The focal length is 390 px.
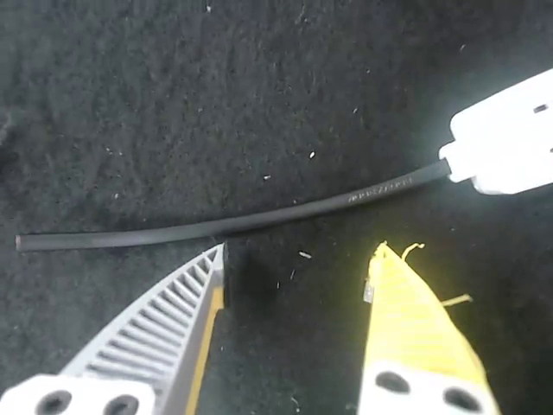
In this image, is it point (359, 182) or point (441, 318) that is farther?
point (359, 182)

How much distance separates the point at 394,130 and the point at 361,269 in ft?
0.15

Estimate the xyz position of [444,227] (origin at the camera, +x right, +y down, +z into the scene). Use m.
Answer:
(0.058, 0.008, 0.128)

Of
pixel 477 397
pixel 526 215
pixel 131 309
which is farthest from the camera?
pixel 526 215

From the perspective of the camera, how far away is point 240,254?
129mm

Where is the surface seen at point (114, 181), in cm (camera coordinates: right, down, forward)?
(-5.0, -0.7, 13.0)

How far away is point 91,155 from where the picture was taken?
5.13 inches

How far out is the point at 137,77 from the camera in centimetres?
13.0

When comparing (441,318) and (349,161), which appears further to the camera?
(349,161)

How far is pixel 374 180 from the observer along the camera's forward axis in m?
0.13

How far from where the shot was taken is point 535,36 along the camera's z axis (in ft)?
0.42

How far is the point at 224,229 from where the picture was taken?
5.08 inches

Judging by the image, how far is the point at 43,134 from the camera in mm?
131

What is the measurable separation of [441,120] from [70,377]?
123 millimetres

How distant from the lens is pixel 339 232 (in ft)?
0.42

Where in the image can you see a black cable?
[215, 226]

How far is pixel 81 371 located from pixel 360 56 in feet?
0.38

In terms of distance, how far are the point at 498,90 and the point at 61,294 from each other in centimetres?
15.8
